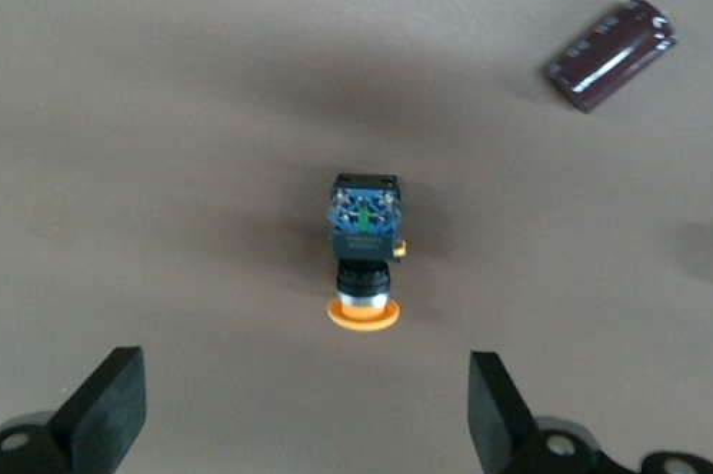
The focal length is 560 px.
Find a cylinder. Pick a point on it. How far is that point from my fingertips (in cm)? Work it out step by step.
Where the fingertips would meet: at (311, 363), depth ~ 16.4 cm
Cylinder: at (632, 37), depth ~ 24.9 cm
Forward = object depth - fingertip depth = 24.9 - 16.4 = 8.5 cm
Right of the fingertips ~ 14.0 cm
Down from the fingertips ~ -11.6 cm
Total distance = sqrt(forward**2 + right**2 + down**2) = sqrt(8.5**2 + 14.0**2 + (-11.6)**2) = 20.1 cm
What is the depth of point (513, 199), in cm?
29.9
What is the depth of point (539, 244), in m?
0.304
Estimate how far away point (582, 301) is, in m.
0.311
